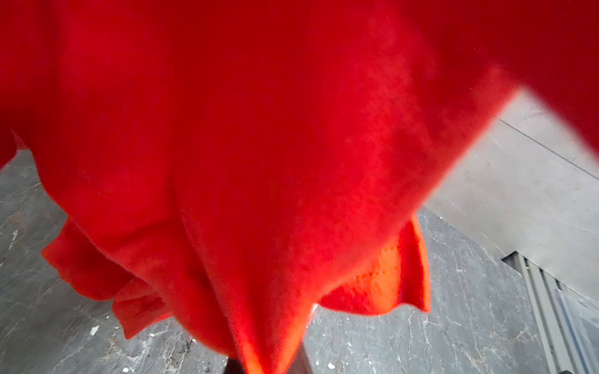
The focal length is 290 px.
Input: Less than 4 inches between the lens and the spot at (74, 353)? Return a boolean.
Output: False
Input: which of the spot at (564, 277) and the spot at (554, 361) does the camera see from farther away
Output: The spot at (564, 277).
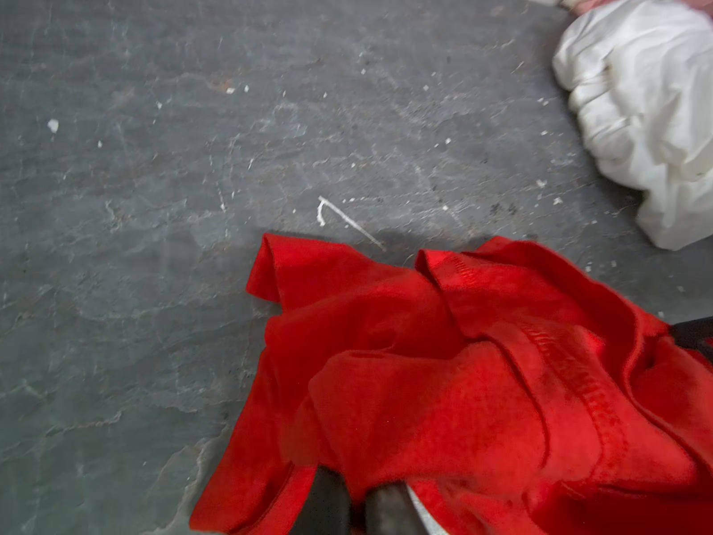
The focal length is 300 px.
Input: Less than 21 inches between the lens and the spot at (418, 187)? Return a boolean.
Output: True
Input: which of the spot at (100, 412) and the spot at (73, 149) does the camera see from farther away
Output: The spot at (73, 149).
